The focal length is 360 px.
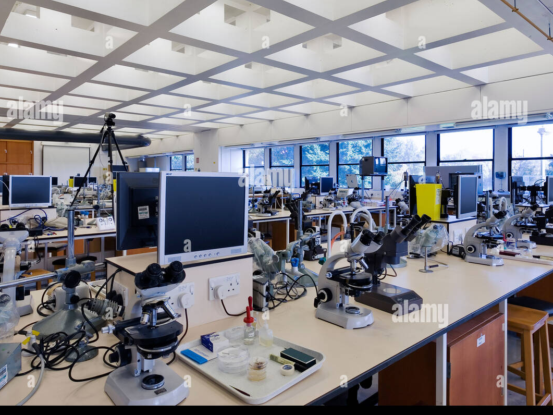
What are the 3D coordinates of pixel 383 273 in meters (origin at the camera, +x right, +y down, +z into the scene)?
(0.61, 0.38, 2.08)

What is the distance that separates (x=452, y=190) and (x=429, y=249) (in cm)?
68

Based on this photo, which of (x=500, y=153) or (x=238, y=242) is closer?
(x=238, y=242)

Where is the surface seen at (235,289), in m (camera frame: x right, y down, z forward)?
(-0.18, 0.36, 1.56)

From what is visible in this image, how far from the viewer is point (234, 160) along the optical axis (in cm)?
1176

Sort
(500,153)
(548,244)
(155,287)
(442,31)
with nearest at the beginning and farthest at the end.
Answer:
(155,287), (548,244), (442,31), (500,153)

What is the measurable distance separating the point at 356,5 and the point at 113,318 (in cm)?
313

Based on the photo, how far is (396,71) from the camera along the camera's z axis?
5454mm

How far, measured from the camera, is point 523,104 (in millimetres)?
5585

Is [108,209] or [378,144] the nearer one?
[108,209]

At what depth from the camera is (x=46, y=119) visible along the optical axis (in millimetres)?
8048

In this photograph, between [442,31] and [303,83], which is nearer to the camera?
[442,31]

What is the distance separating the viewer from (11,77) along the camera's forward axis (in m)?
5.35

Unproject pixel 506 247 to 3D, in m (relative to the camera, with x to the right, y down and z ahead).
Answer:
(1.91, 0.33, 3.04)

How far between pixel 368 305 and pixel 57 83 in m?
6.12

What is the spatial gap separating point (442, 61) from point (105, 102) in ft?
20.3

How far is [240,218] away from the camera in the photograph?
1574 mm

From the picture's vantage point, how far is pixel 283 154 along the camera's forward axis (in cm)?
1198

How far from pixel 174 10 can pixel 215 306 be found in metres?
2.79

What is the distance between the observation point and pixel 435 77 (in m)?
5.75

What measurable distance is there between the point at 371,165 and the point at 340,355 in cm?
419

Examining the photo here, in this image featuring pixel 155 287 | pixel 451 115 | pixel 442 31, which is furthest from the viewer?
pixel 451 115

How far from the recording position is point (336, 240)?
3.65 m
